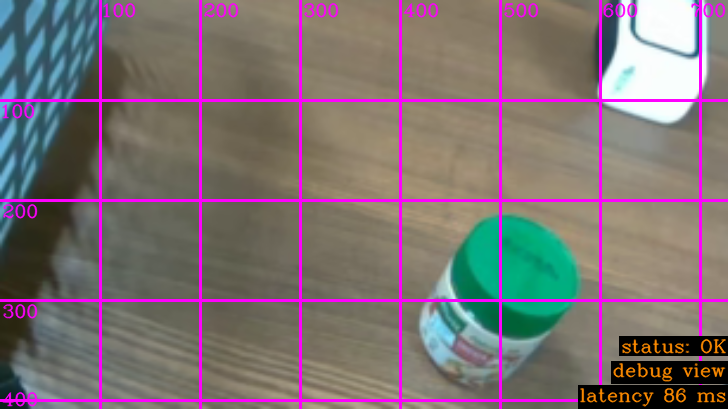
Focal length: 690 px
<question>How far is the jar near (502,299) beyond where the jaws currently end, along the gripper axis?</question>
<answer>~213 millimetres.</answer>
